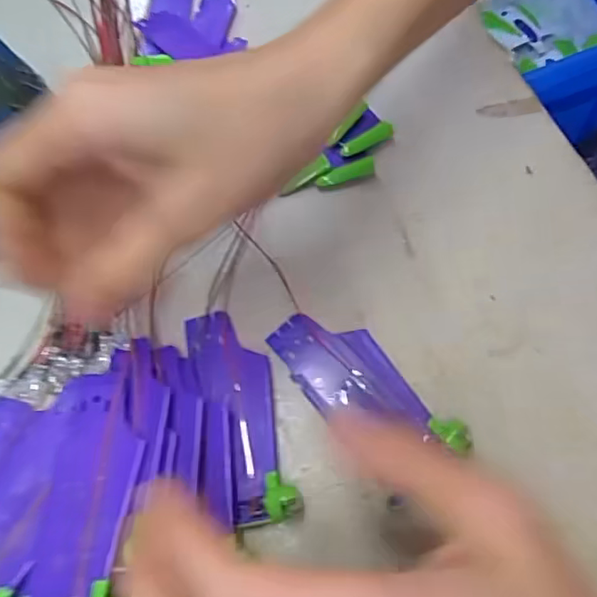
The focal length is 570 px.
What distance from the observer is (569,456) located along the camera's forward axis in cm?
24.3

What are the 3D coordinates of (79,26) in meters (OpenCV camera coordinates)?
(-0.142, -0.176, 0.347)

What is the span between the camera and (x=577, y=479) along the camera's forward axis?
0.789ft

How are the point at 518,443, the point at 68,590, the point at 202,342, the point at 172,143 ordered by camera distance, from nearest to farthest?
the point at 172,143 < the point at 68,590 < the point at 518,443 < the point at 202,342

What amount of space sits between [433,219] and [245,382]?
12.2cm

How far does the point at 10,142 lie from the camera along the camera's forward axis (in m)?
0.169

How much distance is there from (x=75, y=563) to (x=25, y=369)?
3.54 inches

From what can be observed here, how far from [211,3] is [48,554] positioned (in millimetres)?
306

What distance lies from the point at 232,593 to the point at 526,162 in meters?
0.239

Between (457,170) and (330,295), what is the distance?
96 millimetres

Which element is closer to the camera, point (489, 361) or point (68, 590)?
point (68, 590)

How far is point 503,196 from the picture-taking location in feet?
0.941

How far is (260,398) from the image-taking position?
258mm

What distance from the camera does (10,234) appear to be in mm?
190

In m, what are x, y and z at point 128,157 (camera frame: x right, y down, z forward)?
(-0.052, -0.043, 0.169)

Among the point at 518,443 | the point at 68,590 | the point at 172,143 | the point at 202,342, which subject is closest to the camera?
the point at 172,143

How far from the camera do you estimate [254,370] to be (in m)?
0.262

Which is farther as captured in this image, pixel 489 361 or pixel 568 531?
pixel 489 361

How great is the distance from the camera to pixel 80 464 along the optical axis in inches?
9.41

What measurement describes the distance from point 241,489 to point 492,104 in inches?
9.22

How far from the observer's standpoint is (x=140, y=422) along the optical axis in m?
0.245

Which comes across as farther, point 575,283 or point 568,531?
point 575,283

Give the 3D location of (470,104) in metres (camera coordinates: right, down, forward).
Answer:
(0.096, -0.109, 0.305)
